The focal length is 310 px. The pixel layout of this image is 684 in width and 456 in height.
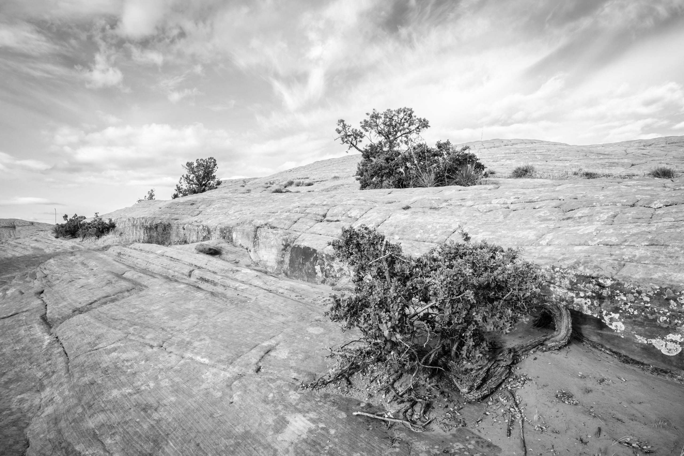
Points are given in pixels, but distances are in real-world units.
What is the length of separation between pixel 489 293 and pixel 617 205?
17.5ft

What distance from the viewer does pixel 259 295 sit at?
27.6 feet

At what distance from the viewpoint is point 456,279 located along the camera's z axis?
468 centimetres

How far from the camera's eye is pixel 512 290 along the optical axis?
470cm

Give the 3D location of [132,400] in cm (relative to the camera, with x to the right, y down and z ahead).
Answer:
(-313, 259, 470)

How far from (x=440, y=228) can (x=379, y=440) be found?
6102 millimetres

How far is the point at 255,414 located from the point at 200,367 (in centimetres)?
172

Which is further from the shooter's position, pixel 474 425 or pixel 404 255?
pixel 404 255

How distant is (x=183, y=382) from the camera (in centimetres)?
513

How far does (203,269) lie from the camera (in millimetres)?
10250

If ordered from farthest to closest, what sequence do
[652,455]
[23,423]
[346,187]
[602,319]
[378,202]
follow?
[346,187], [378,202], [602,319], [23,423], [652,455]

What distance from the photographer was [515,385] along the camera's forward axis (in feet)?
15.0

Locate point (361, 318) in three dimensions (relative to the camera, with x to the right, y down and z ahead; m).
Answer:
(0.30, 1.39, 4.82)

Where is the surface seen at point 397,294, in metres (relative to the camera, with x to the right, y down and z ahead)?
(0.84, 1.00, 4.73)

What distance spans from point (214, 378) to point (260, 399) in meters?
1.04

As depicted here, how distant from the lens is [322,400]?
4645mm

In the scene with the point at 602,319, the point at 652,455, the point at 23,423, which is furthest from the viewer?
the point at 602,319

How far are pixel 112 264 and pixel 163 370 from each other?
855 centimetres

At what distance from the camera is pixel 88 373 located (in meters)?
5.44

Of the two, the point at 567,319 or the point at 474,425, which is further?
the point at 567,319

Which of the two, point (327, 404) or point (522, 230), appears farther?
point (522, 230)

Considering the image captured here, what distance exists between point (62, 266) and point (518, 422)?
15.6 meters

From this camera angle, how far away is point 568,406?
4125 millimetres
